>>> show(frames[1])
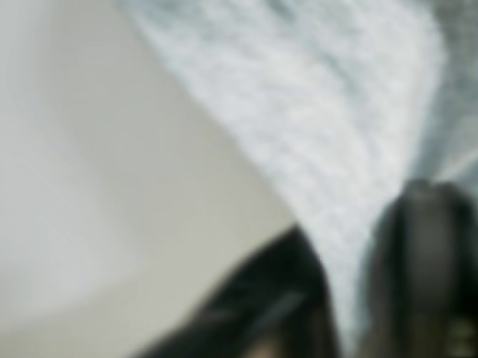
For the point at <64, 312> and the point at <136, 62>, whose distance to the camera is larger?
It would be the point at <64, 312>.
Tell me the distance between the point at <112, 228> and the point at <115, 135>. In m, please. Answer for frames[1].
It's about 0.030 m.
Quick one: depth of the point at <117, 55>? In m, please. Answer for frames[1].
Around 0.145 m.
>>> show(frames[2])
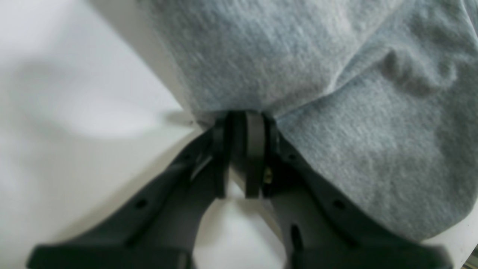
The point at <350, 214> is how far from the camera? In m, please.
It's 0.058 m away.
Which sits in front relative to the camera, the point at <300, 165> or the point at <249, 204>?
The point at <300, 165>, by the look of it.
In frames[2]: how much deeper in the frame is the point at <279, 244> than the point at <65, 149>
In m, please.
The point at <279, 244> sits 0.021 m further back.
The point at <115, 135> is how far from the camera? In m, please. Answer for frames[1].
Roughly 0.154 m from the viewpoint.
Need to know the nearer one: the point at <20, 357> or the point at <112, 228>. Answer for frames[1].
The point at <112, 228>, I think.
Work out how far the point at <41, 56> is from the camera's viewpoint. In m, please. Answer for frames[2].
0.095 m from the camera.
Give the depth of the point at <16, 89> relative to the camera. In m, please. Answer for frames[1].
Roughly 0.162 m from the viewpoint.
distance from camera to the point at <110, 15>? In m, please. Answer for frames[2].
Looks like 0.097 m.
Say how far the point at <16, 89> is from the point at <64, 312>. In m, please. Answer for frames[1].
Somewhere around 0.074 m.
